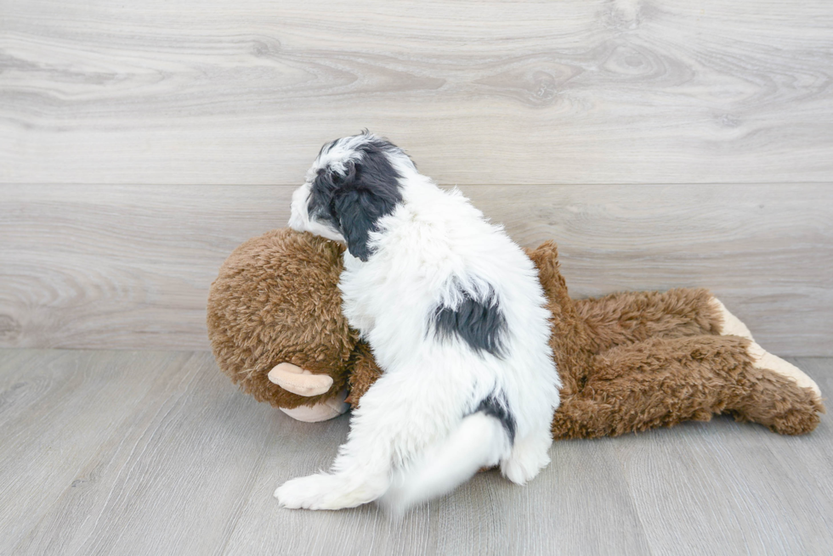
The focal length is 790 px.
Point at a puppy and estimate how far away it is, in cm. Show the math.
Pixel: (427, 333)
Edge pixels: (384, 139), (458, 483)
Span in the image = sqrt((458 - 384)^2 + (483 - 139)^2) = 352 px
True span ≈ 28.9 cm
Distance from the camera = focal length * true span / span in the image = 790 * 28.9 / 352 = 64.9 cm
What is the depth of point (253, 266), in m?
0.72
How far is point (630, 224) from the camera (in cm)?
83.0
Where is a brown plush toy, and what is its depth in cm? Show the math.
Pixel: (586, 343)
Edge pixels: (212, 313), (815, 385)
Span in the image = sqrt((815 - 212)^2 + (385 - 313)^2) = 607 px
True span ≈ 56.1 cm
Distance from the camera = focal length * true span / span in the image = 790 * 56.1 / 607 = 73.0 cm
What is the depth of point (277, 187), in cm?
83.3
